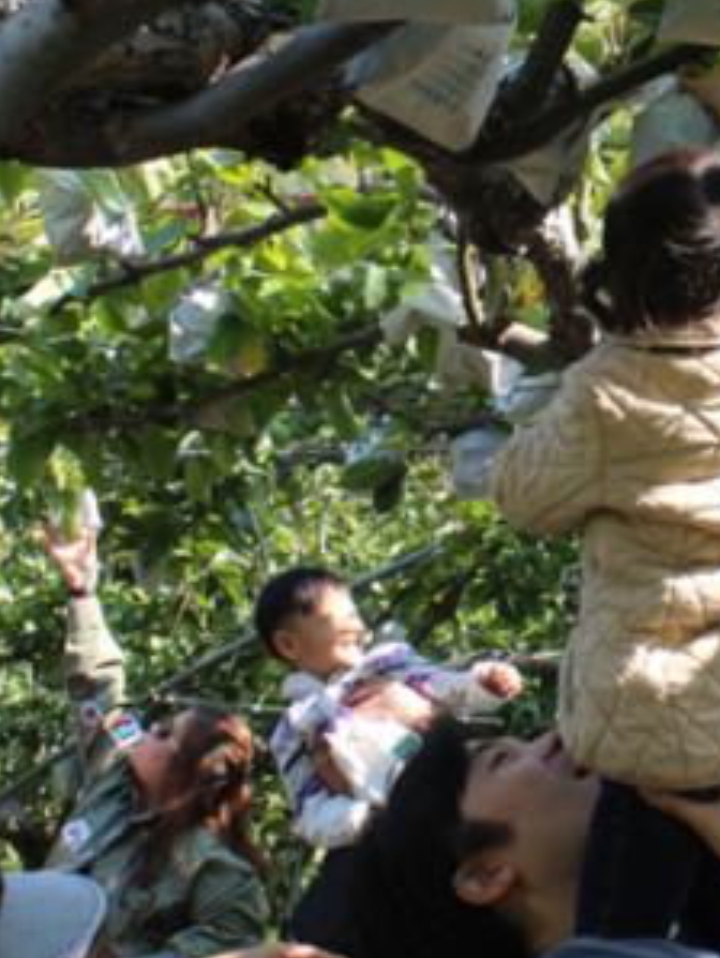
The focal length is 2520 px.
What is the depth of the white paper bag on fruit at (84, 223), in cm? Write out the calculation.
Endpoints: (42, 218), (136, 218)
Real span ≈ 15.5 cm
Apparent span = 136 - 42 = 94 px
Distance = focal length × real span / apparent span = 2520 × 15.5 / 94 = 415.5 cm
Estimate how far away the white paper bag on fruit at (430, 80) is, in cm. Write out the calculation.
Endpoints: (346, 78), (503, 78)
Real span ≈ 14.4 cm
Apparent span = 503 - 346 = 157 px
Distance = focal length × real span / apparent span = 2520 × 14.4 / 157 = 231.1 cm
